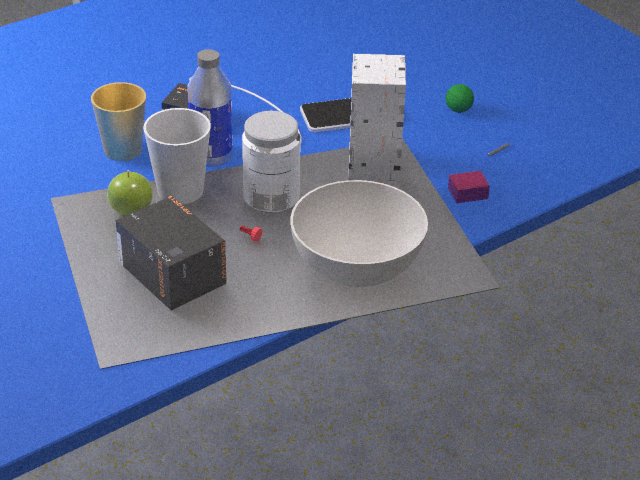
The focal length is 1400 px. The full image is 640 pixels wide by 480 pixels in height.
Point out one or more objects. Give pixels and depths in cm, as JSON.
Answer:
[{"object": "jar", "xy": [271, 161], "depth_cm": 184.0}, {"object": "cup", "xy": [178, 160], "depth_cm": 185.3}]

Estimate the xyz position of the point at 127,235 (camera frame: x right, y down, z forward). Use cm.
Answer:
(-24.1, -0.6, 175.5)

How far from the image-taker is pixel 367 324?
3.068 meters

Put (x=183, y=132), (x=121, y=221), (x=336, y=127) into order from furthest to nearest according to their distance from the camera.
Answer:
1. (x=336, y=127)
2. (x=183, y=132)
3. (x=121, y=221)

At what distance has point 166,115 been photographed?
74.87 inches

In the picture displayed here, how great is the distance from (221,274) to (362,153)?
0.255m

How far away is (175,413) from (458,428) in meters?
0.574

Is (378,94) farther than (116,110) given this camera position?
No

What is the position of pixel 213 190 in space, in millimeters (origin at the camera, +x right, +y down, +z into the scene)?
(-147, -68, 1938)

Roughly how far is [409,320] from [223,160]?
46.50 inches

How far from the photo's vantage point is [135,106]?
1.995 metres

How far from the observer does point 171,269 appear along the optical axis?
5.578 ft

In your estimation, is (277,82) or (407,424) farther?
(407,424)

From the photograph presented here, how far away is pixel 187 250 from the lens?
1719 mm

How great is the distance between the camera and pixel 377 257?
5.978 feet

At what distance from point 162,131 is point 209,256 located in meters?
0.256

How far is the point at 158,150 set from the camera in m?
1.849

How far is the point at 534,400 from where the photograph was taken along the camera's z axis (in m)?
2.893
